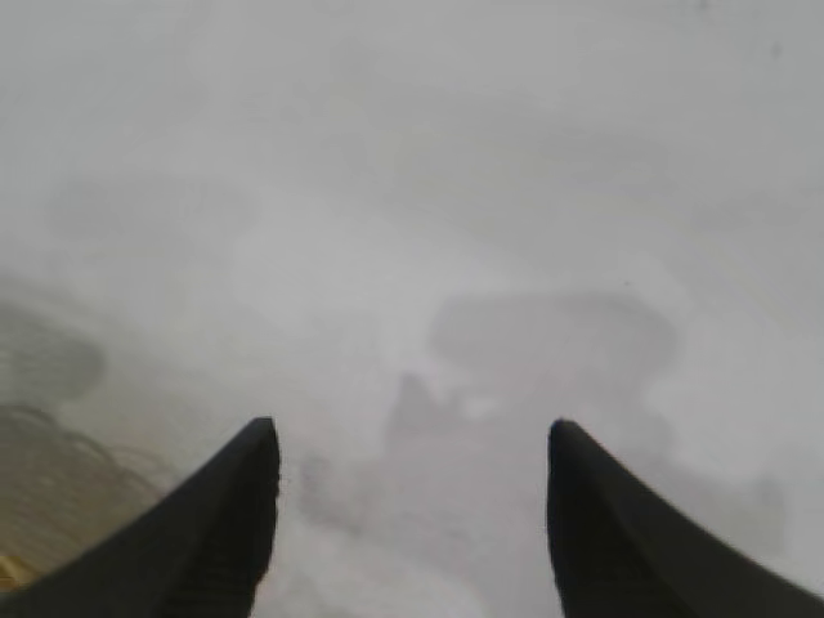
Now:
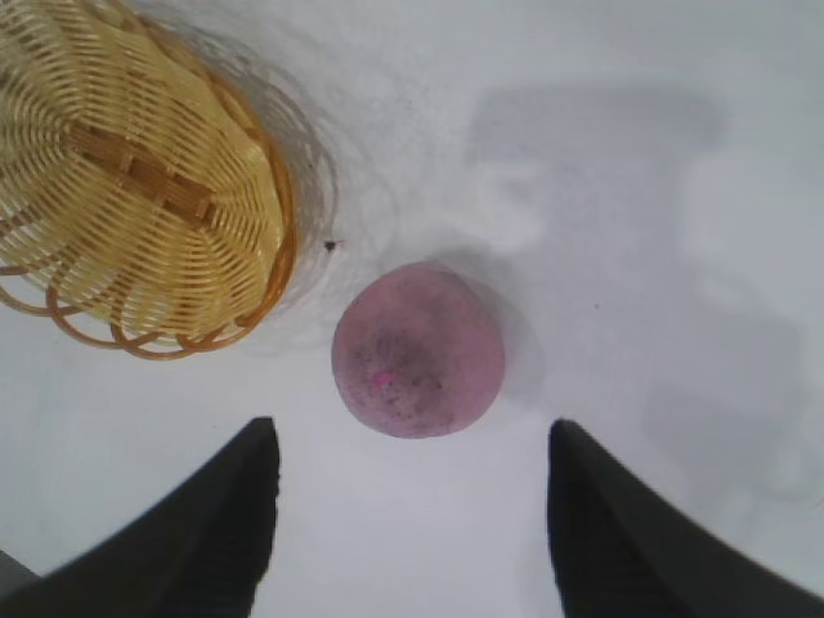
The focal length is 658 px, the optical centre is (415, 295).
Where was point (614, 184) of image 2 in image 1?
[501, 546]
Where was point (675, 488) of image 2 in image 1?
out of view
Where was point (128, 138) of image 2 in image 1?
out of view
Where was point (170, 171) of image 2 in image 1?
out of view
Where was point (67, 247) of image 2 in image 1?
out of view
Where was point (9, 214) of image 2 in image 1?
out of view
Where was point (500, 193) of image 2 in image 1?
[388, 567]
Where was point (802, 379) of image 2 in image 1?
out of view
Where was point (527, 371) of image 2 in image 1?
out of view
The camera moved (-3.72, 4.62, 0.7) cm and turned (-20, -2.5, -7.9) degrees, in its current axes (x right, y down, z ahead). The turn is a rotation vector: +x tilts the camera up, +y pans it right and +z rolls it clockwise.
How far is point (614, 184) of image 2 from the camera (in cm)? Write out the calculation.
In image 1: (501, 546)
Lens distortion: small
Without the rotation = (501, 546) rotated by (20, 2.5, 7.9) degrees = (506, 317)
Disparity in y = 317 - 184 = 133 px
Pixels from centre = 317 - 295 = 22 px
Depth = (focal length * move down - pixels from centre * move ahead) / disparity = (658 * 4.62 - 22 * 0.7) / 133 = (3039.96 - 15.4) / 133 = 3024.56 / 133 = 22.7 cm
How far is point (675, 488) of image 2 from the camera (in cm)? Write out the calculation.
In image 1: out of view, so can't triangulate
Depth ~ 24.5 cm
